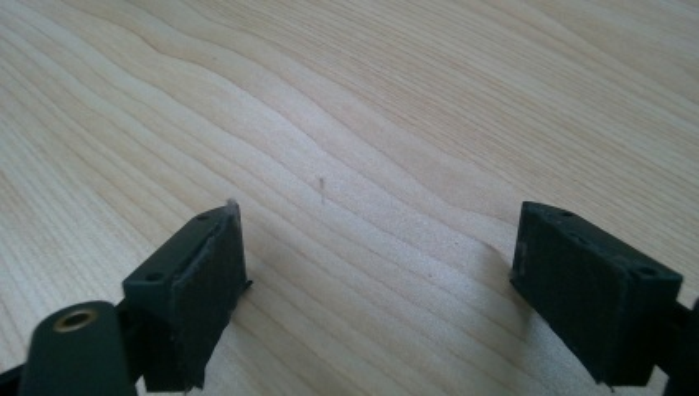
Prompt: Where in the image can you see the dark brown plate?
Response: Not in view

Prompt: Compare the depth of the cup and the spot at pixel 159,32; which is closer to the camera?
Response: Cup not found

